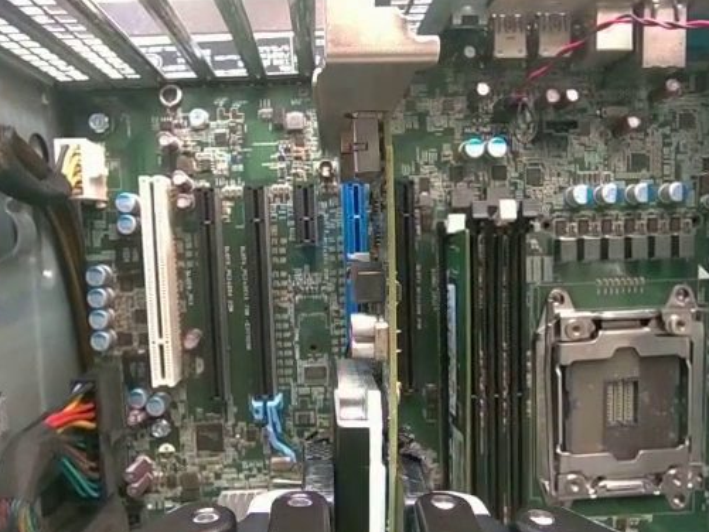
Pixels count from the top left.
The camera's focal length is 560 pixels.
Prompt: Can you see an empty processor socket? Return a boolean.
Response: true

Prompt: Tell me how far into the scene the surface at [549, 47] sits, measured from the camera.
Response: 22.5 cm

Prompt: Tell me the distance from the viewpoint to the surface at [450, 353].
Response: 23.0 cm

